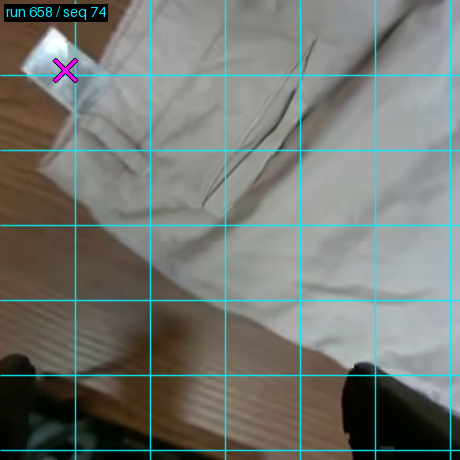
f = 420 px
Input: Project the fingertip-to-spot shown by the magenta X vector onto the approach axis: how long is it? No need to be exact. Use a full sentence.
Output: To be level with the spot shown by the magenta X, the gripper must still advance 0.24 metres.
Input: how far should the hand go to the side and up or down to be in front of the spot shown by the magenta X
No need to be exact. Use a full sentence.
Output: You point straight at the spot shown by the magenta X after moving 0.09 metres to the left and 0.05 metres up.
